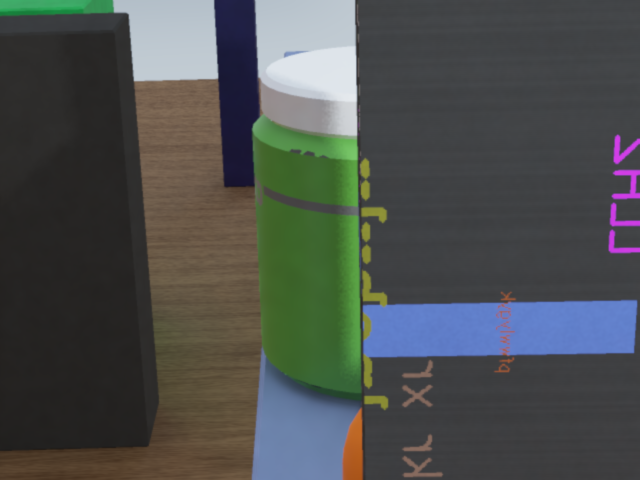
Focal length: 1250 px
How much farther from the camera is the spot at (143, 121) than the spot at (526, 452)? around 4.063 m
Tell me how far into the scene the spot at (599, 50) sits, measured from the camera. around 0.195 m
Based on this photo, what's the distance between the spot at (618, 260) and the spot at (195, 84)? around 4.655 m
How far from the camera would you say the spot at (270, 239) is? around 0.427 m
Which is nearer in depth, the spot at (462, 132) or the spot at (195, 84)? the spot at (462, 132)
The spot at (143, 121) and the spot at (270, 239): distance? around 3.921 m
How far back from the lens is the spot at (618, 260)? around 0.207 m
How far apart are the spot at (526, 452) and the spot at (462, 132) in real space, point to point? around 0.060 m
